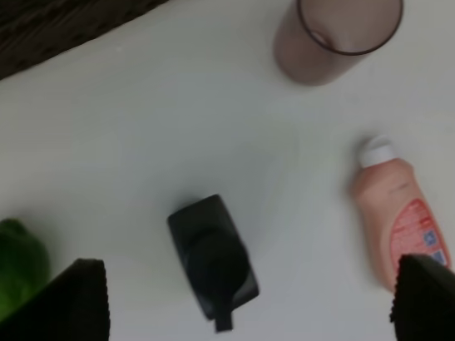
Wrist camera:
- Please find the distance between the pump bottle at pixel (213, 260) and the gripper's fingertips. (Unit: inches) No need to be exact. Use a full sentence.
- The Euclidean distance from the gripper fingertips to the pump bottle at pixel (213, 260) is 4 in.
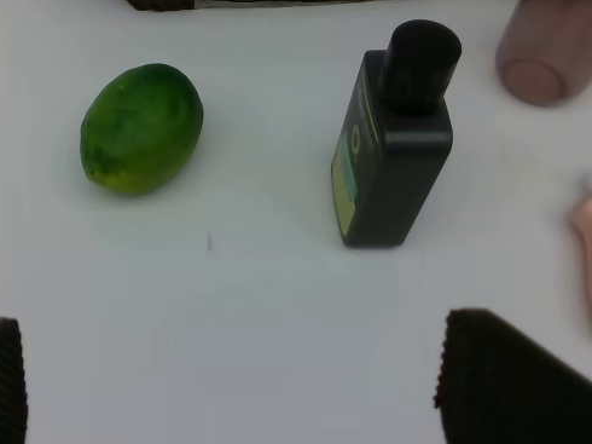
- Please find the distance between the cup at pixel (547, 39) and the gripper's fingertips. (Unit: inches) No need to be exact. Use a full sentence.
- The Euclidean distance from the gripper fingertips to the cup at pixel (547, 39) is 16 in.
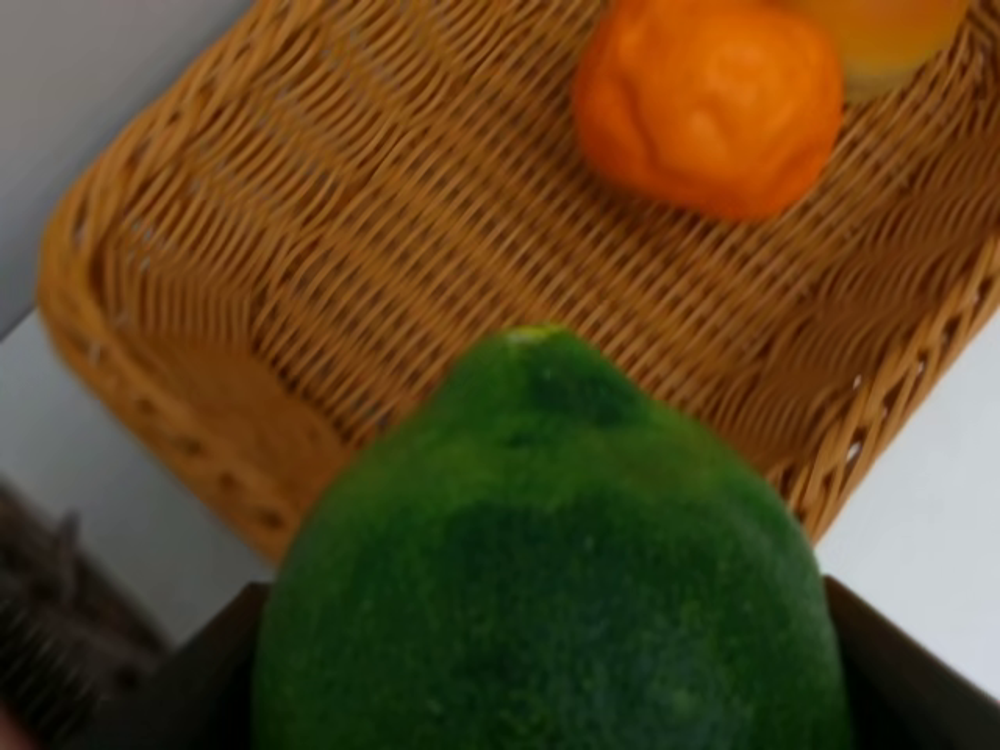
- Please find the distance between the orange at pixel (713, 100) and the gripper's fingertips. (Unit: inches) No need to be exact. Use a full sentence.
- The Euclidean distance from the gripper fingertips to the orange at pixel (713, 100) is 5 in.
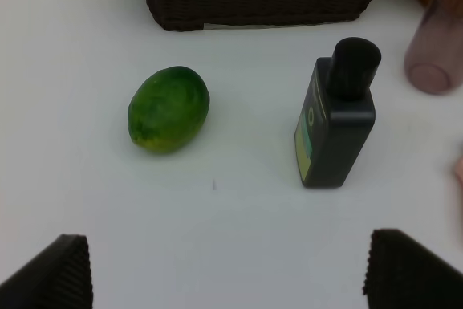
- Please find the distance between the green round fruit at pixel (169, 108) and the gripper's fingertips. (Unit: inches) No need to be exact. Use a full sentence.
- The Euclidean distance from the gripper fingertips to the green round fruit at pixel (169, 108) is 11 in.
